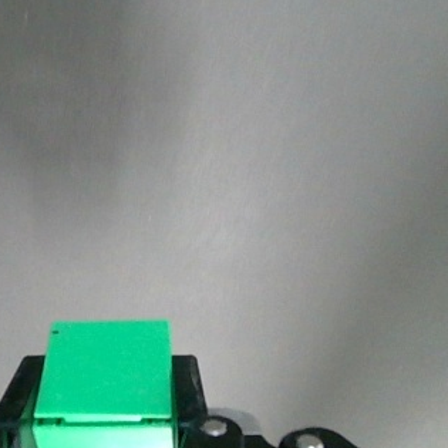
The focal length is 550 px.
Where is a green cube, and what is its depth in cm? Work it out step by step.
Pixel: (104, 423)
Endpoints: (34, 413), (173, 409)
Apparent span = √((173 − 34)² + (413 − 409)²) = 139 px
True span ≈ 3.3 cm
Distance from the camera = focal length × true span ÷ apparent span = 550 × 3.3 ÷ 139 = 13.1 cm
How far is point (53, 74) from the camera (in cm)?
24.3
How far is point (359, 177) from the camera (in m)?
0.274
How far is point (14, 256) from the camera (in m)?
0.319
